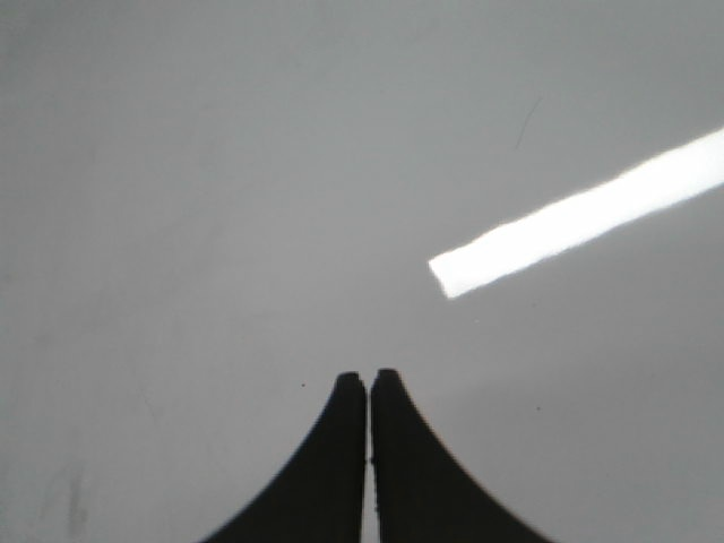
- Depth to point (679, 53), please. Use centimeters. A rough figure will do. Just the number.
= 23
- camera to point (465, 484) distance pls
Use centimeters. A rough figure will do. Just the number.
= 7
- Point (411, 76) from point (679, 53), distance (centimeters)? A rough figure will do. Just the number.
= 12
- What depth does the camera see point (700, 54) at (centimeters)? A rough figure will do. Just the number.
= 22
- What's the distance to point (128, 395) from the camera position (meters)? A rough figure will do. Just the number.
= 0.29
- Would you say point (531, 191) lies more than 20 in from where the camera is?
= no
